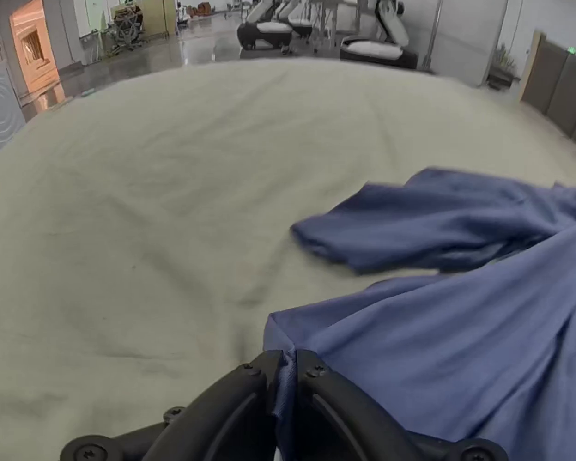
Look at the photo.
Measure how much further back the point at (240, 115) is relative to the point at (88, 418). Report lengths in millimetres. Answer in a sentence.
The point at (240, 115) is farther by 262 mm.
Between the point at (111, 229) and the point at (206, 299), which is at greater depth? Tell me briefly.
Looks like the point at (111, 229).
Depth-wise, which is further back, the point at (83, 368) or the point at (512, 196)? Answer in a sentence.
The point at (512, 196) is the farther one.
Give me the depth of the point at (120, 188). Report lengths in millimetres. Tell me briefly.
Maybe 249 mm.
